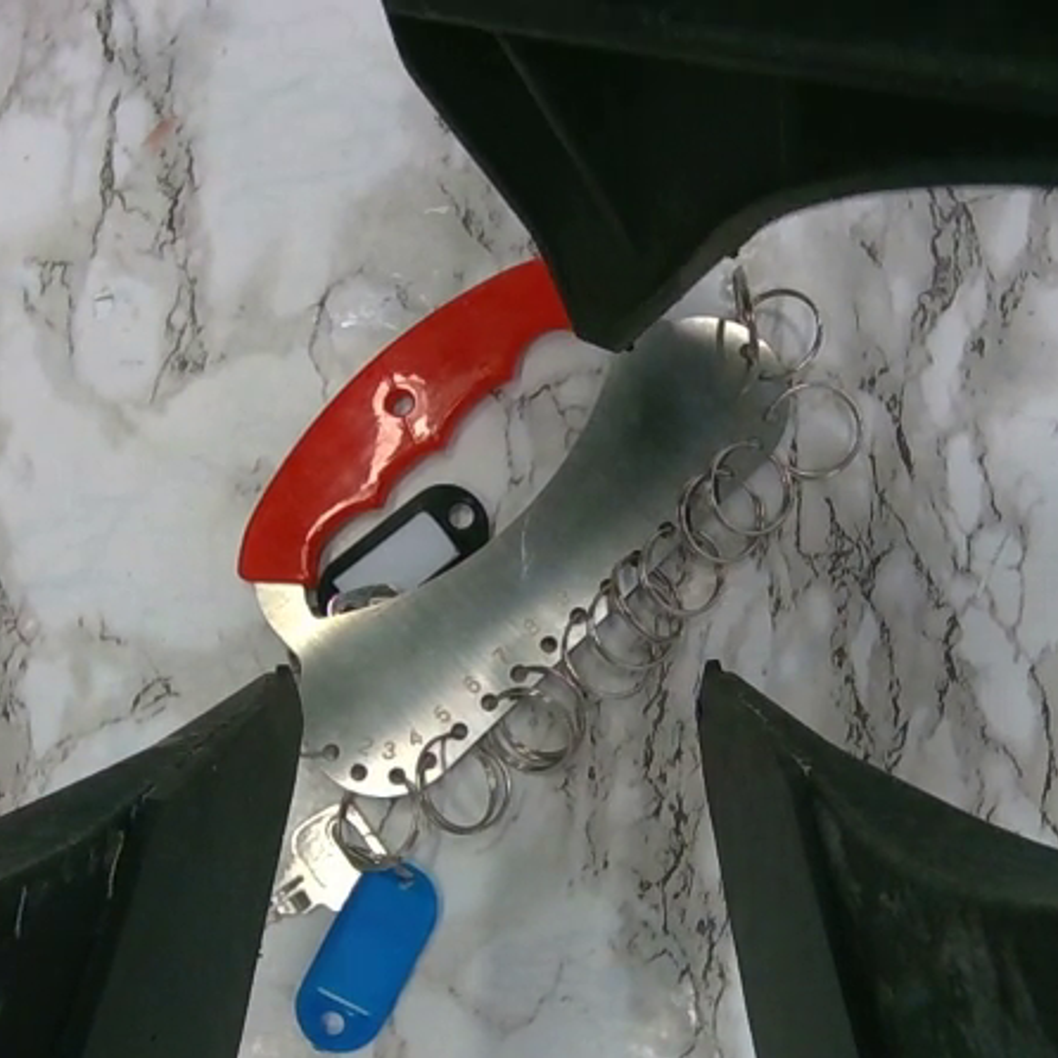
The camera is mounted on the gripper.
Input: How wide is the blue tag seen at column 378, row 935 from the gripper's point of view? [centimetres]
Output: 2.2
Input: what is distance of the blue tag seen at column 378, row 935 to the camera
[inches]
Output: 8.8
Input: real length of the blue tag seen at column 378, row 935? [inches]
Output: 1.9
